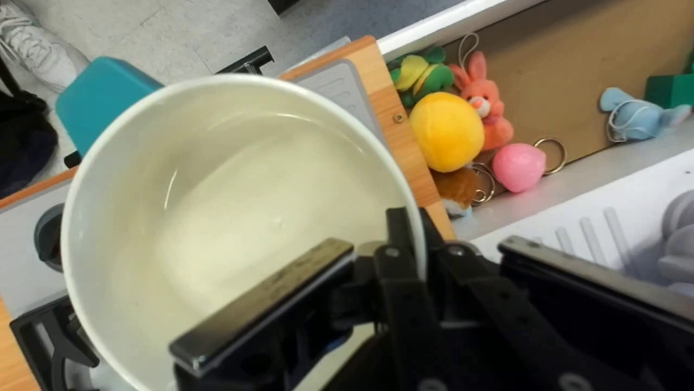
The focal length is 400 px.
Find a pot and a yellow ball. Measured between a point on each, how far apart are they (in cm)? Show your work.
Pot: pixel (235, 171), depth ≈ 18.0 cm
Yellow ball: pixel (444, 118), depth ≈ 29.8 cm
Gap in the image plane ≈ 13.3 cm
Depth gap = 29.8 − 18.0 = 11.8 cm
Straight-line distance = √(gap in the image plane² + depth gap²) = √(13.3² + 11.8²) = 17.8 cm
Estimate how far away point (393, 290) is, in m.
0.10
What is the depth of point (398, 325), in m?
0.08
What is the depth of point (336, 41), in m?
0.80
